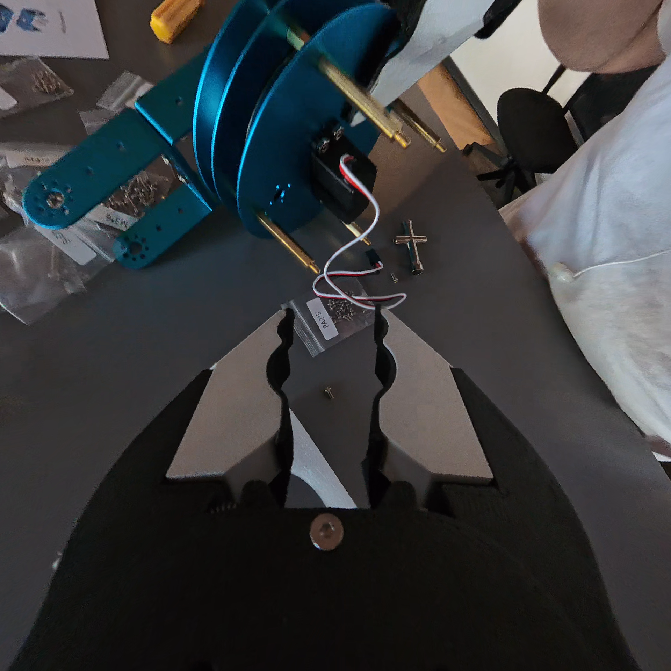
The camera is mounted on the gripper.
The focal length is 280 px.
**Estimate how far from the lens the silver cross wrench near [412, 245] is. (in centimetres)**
~22.2 cm

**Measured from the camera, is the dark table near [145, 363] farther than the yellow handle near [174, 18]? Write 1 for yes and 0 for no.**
0

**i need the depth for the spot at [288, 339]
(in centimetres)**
~13.0 cm

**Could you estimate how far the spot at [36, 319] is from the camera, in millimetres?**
~153 mm

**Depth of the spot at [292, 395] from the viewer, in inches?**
~6.9 in

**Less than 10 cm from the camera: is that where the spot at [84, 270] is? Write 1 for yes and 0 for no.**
0

